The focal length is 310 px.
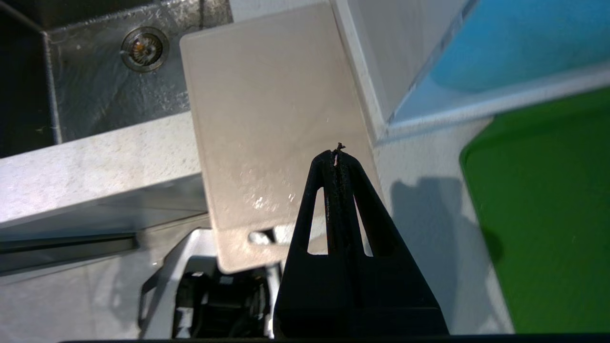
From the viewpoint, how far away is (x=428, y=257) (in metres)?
0.42

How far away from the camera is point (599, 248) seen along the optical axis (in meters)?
0.41

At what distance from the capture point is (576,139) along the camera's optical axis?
0.43 m

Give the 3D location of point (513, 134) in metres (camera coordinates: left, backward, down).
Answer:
(-0.303, -0.437, -0.059)

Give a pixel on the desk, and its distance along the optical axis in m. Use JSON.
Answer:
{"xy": [95, 162], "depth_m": 0.450}

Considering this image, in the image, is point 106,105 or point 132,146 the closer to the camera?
point 132,146

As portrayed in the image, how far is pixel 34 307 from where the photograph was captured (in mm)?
1209

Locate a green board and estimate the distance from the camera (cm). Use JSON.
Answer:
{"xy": [548, 215], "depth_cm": 41.7}

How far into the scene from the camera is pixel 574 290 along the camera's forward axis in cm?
40.0

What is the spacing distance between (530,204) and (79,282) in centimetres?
151.1

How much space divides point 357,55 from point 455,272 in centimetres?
32.9

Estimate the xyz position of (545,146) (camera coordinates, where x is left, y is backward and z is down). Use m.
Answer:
(-0.349, -0.435, -0.041)

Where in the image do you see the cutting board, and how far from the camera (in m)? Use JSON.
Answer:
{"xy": [272, 119], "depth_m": 0.450}

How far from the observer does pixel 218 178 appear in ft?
1.45

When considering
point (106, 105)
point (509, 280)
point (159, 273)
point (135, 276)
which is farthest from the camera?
point (135, 276)

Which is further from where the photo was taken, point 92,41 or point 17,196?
point 92,41

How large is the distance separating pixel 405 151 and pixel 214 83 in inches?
11.89

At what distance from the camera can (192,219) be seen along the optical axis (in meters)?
1.26

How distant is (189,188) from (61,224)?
1.013ft

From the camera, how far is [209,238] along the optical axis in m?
1.00
